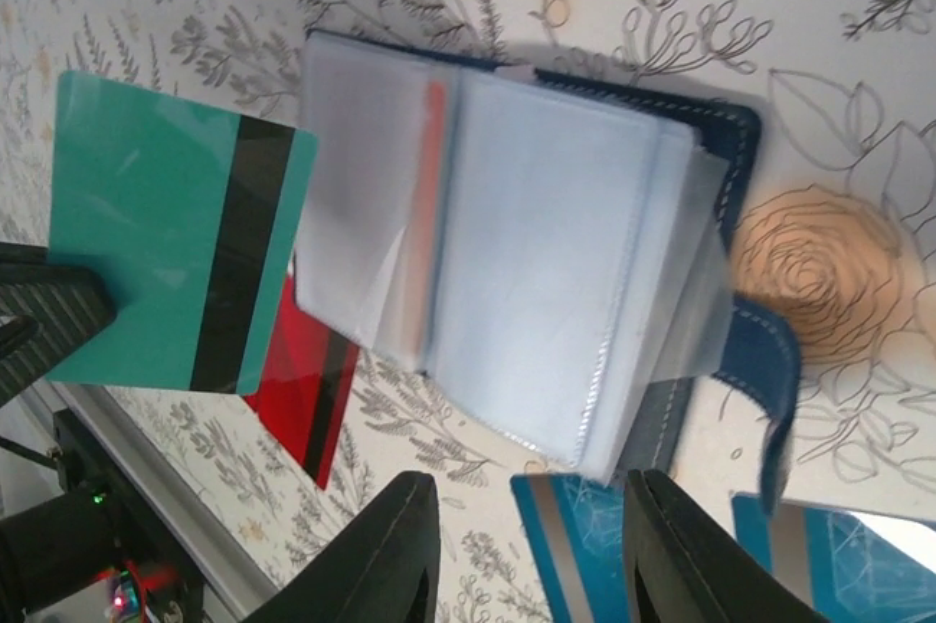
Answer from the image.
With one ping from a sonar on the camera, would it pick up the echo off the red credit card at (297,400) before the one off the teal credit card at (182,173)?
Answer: no
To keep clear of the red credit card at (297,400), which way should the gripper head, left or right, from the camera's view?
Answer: right
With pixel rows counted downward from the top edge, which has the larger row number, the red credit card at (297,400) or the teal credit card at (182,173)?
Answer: the red credit card
